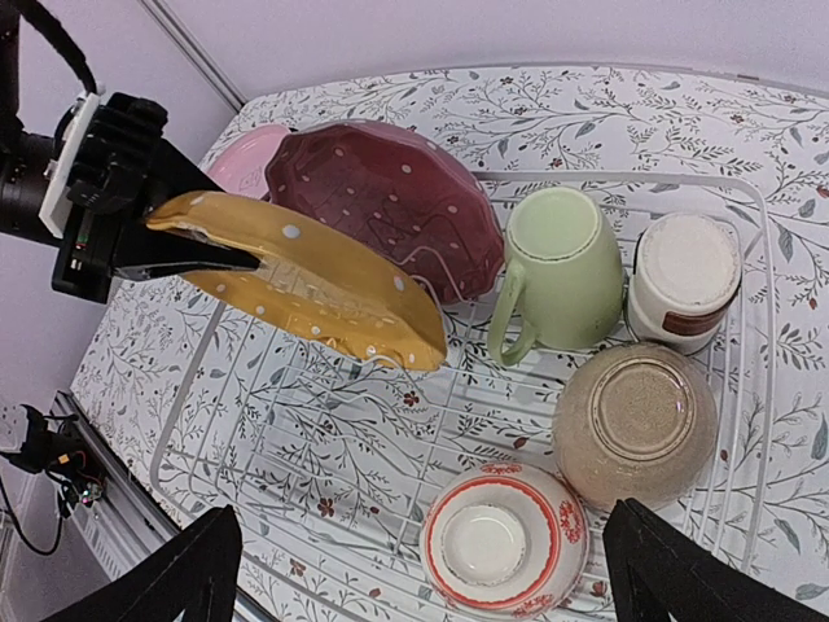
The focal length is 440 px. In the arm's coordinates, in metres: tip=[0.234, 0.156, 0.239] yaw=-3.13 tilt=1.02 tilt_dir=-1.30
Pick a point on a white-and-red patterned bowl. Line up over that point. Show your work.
White-and-red patterned bowl: pixel (505, 543)
Where the gripper would land: (529, 533)
Error right in the image ≈ -0.013 m
Error up in the image ≈ -0.005 m
Image right, in the arm's axes = (cos(yaw), sin(yaw)) = (cos(-3.13), sin(-3.13)) = (-1.000, -0.012)
Image up, in the arm's axes = (-sin(yaw), cos(yaw)) = (0.012, -1.000)
Move = error right * image right + error up * image up = -0.013 * (-1.000, -0.012) + (-0.005) * (0.012, -1.000) = (0.013, 0.005) m
Target = tip + move = (0.234, 0.156) + (0.013, 0.005) = (0.247, 0.161) m
Distance to move = sqrt(0.013^2 + 0.005^2) = 0.014 m
Already lined up (within 0.02 m)? 0.014 < 0.02, so yes
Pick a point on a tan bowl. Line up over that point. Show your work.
Tan bowl: pixel (635, 433)
Where the gripper would land: (529, 533)
Error right in the image ≈ 0.064 m
Error up in the image ≈ 0.045 m
Image right, in the arm's axes = (cos(yaw), sin(yaw)) = (cos(-3.13), sin(-3.13)) = (-1.000, -0.012)
Image up, in the arm's axes = (-sin(yaw), cos(yaw)) = (0.012, -1.000)
Move = error right * image right + error up * image up = 0.064 * (-1.000, -0.012) + 0.045 * (0.012, -1.000) = (-0.063, -0.046) m
Target = tip + move = (0.234, 0.156) + (-0.063, -0.046) = (0.171, 0.110) m
Distance to move = sqrt((-0.063)^2 + (-0.046)^2) = 0.078 m
Already lined up (within 0.02 m)? 0.078 >= 0.02, so no
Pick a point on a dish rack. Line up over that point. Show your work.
Dish rack: pixel (332, 450)
Where the gripper would land: (529, 533)
Error right in the image ≈ -0.182 m
Error up in the image ≈ 0.081 m
Image right, in the arm's axes = (cos(yaw), sin(yaw)) = (cos(-3.13), sin(-3.13)) = (-1.000, -0.012)
Image up, in the arm's axes = (-sin(yaw), cos(yaw)) = (0.012, -1.000)
Move = error right * image right + error up * image up = -0.182 * (-1.000, -0.012) + 0.081 * (0.012, -1.000) = (0.183, -0.079) m
Target = tip + move = (0.234, 0.156) + (0.183, -0.079) = (0.417, 0.077) m
Distance to move = sqrt(0.183^2 + (-0.079)^2) = 0.199 m
Already lined up (within 0.02 m)? 0.199 >= 0.02, so no
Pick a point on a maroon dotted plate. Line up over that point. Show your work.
Maroon dotted plate: pixel (372, 180)
Where the gripper would land: (529, 533)
Error right in the image ≈ -0.069 m
Error up in the image ≈ 0.230 m
Image right, in the arm's axes = (cos(yaw), sin(yaw)) = (cos(-3.13), sin(-3.13)) = (-1.000, -0.012)
Image up, in the arm's axes = (-sin(yaw), cos(yaw)) = (0.012, -1.000)
Move = error right * image right + error up * image up = -0.069 * (-1.000, -0.012) + 0.230 * (0.012, -1.000) = (0.072, -0.229) m
Target = tip + move = (0.234, 0.156) + (0.072, -0.229) = (0.306, -0.073) m
Distance to move = sqrt(0.072^2 + (-0.229)^2) = 0.240 m
Already lined up (within 0.02 m)? 0.240 >= 0.02, so no
